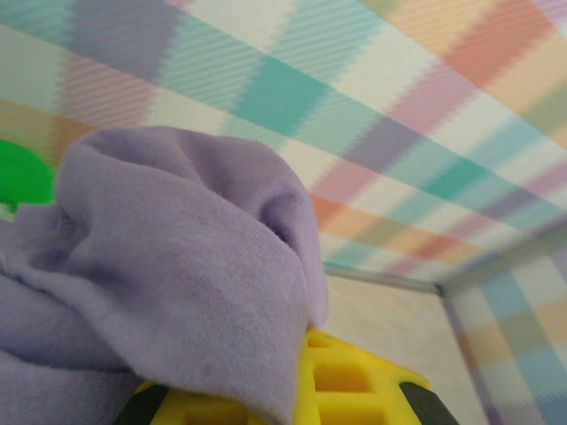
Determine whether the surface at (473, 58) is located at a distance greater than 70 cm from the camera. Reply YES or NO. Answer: NO.
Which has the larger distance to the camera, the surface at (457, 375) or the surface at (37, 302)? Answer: The surface at (457, 375).
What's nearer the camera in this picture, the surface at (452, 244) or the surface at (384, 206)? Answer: The surface at (384, 206).
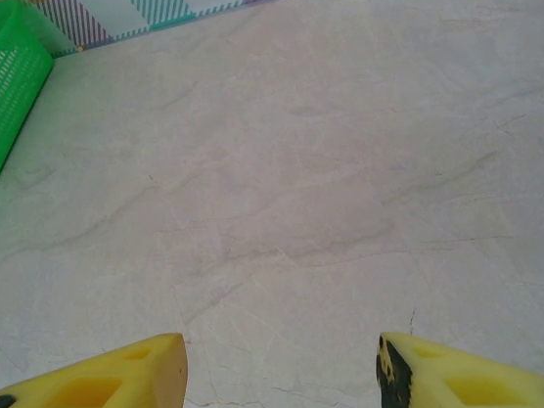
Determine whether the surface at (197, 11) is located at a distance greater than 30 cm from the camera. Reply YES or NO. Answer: YES.
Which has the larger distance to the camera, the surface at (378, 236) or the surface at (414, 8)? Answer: The surface at (414, 8).
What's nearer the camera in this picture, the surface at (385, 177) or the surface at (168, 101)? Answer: The surface at (385, 177).
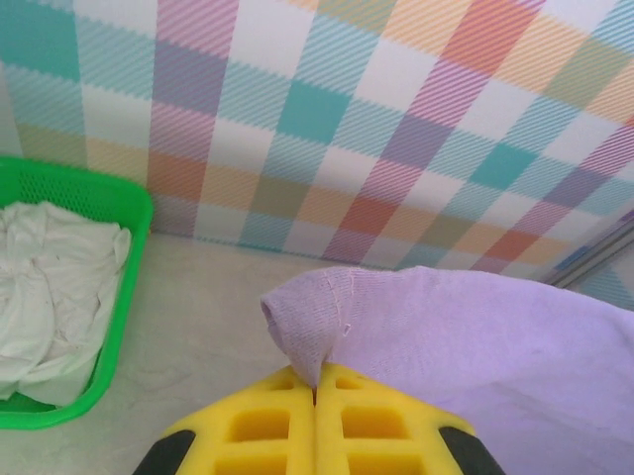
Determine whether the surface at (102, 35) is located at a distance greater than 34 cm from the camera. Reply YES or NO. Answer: YES.
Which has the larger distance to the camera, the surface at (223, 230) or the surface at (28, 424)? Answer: The surface at (223, 230).
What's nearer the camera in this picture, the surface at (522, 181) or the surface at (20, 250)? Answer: The surface at (20, 250).
